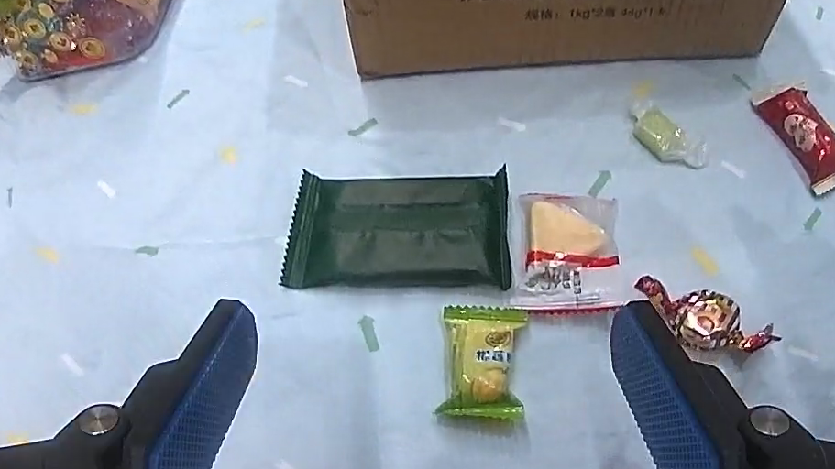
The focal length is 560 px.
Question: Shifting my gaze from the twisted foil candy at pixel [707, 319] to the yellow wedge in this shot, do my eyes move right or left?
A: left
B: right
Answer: A

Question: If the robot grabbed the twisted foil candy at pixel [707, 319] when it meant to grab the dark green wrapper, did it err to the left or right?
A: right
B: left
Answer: A

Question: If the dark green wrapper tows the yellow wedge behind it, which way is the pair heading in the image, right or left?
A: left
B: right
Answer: A

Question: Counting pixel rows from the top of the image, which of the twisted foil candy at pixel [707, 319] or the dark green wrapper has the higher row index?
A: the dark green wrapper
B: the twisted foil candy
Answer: B

